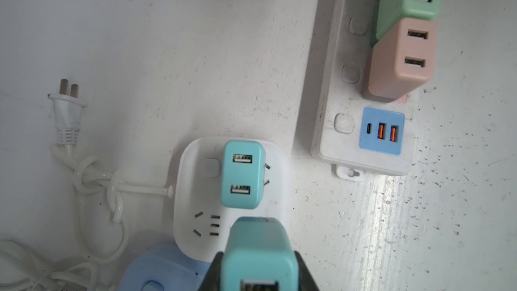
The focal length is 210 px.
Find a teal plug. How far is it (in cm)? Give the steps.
Position in the image: (259, 284)
Opposite edges: (220, 274), (298, 274)
Size in pixels = 298 - 220 = 78 px
Actual size ~ 2.6 cm
Depth = focal length * actual size / size in pixels = 210 * 2.6 / 78 = 7.0 cm
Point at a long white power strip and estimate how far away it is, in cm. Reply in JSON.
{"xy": [342, 103], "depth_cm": 18.0}
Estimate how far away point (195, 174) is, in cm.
18.0
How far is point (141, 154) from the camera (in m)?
0.216
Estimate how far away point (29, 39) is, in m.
0.238
